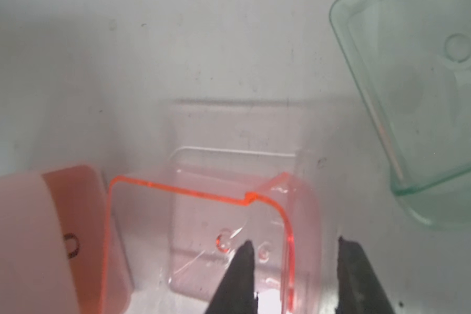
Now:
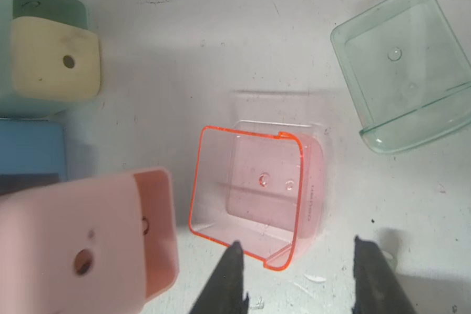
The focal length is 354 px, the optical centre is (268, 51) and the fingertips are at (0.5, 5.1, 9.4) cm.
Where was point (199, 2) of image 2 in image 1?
out of view
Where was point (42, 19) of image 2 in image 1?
out of view
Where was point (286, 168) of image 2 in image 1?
[258, 226]
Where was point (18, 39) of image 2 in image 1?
out of view
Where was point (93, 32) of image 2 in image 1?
out of view
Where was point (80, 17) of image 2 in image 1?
out of view
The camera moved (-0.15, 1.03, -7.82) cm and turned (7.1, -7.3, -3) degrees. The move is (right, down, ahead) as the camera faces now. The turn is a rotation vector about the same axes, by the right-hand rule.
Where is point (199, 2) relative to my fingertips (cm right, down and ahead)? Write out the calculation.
Match in image 1: out of view, so can't triangulate
Depth ~ 23.6 cm
Right of the camera ~ -4.6 cm
Down from the camera ~ -3.1 cm
From the fingertips = (right, down, depth) - fingertips = (-4.6, -3.1, 23.6) - (0.5, 5.1, 9.4) = (-5.1, -8.2, 14.2) cm
Between the fingers? no
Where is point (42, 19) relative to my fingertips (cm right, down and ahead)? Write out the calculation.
Match in image 1: out of view, so can't triangulate
Depth ~ 23.2 cm
Right of the camera ~ -15.0 cm
Down from the camera ~ -2.0 cm
From the fingertips = (right, down, depth) - fingertips = (-15.0, -2.0, 23.2) - (0.5, 5.1, 9.4) = (-15.5, -7.1, 13.8) cm
Between the fingers? no
